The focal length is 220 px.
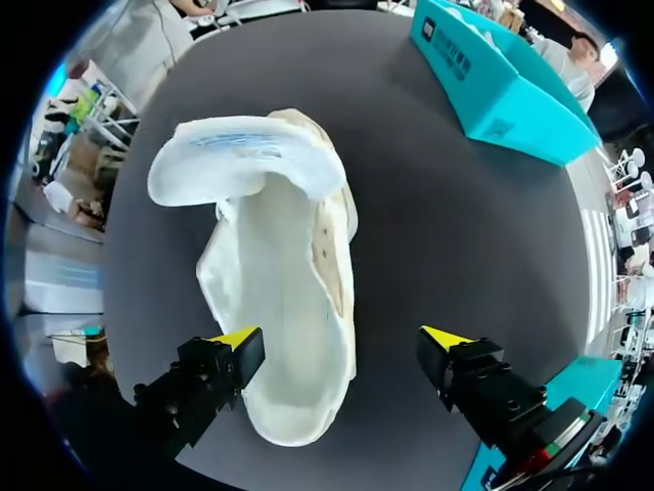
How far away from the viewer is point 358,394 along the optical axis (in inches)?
7.62

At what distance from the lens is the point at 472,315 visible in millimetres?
207

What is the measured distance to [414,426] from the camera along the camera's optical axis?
18.5 cm

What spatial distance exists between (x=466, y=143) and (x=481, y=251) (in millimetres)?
157

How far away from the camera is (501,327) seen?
20.4cm

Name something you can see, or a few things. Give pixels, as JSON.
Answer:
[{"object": "box", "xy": [501, 83]}, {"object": "shoe", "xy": [287, 287]}]

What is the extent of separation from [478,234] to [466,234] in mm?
20

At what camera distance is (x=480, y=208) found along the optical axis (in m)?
0.23

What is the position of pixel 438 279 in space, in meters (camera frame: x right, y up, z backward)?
(0.105, -0.030, -0.214)

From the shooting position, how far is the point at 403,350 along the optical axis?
0.20 m

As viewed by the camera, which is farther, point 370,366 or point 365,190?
point 365,190

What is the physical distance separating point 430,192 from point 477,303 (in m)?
0.14

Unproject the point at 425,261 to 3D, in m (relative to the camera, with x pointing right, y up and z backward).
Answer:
(0.090, -0.010, -0.217)

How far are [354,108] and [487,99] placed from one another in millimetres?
185

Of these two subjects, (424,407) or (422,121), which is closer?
(424,407)

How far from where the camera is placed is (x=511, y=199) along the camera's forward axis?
0.759ft

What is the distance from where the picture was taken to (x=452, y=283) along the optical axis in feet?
0.70
